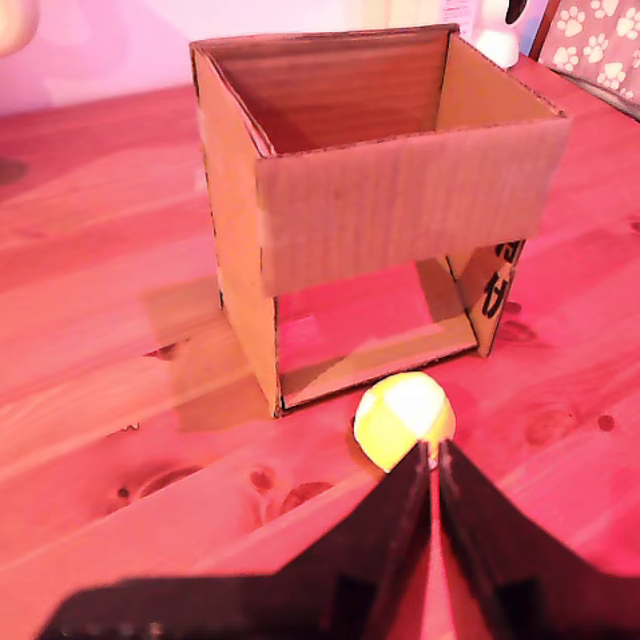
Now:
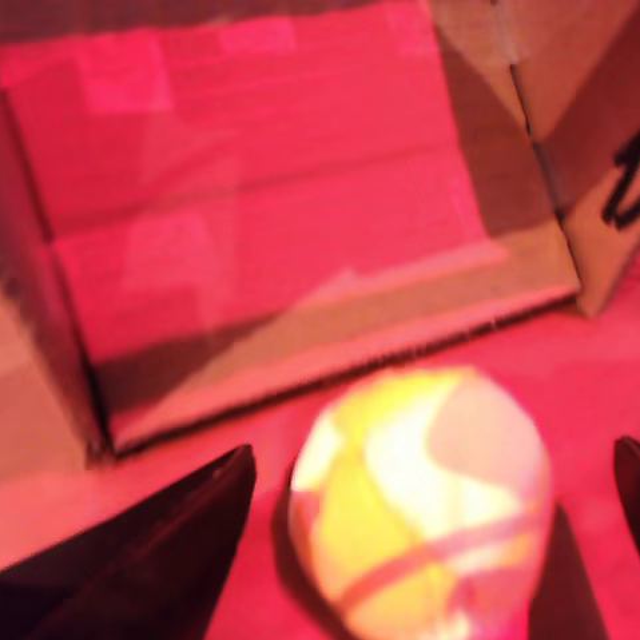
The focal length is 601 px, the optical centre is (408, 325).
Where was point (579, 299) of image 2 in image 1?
[478, 349]
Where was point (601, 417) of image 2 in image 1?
[484, 399]
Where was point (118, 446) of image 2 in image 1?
[286, 407]
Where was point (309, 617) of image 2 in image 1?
[363, 467]
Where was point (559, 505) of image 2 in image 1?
[462, 432]
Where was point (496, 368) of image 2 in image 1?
[439, 379]
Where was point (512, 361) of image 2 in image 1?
[446, 376]
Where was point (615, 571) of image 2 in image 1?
[483, 454]
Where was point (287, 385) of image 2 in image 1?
[349, 385]
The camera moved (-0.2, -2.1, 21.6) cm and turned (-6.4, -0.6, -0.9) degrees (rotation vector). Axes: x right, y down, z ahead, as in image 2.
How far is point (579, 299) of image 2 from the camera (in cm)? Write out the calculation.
Match in image 1: (478, 349)
Lens distortion: small
Without the rotation = (478, 349) rotated by (6.4, 0.6, 0.9) degrees = (485, 283)
Shift in x = 485 - 579 = -94 px
Pixels from centre = 485 - 408 = 77 px
Depth = (focal length * move right - pixels from centre * move ahead) / shift = (601 * (-0.2) - 77 * 21.6) / (-94) = (-120.2 - 1663.2) / (-94) = -1783.4 / (-94) = 19.0 cm
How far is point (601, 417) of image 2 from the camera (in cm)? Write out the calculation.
Match in image 1: (484, 399)
Lens distortion: small
Without the rotation = (484, 399) rotated by (6.4, 0.6, 0.9) degrees = (489, 333)
Shift in x = 489 - 601 = -112 px
Pixels from centre = 489 - 408 = 81 px
Depth = (focal length * move right - pixels from centre * move ahead) / shift = (601 * (-0.2) - 81 * 21.6) / (-112) = (-120.2 - 1749.6) / (-112) = -1869.8 / (-112) = 16.7 cm
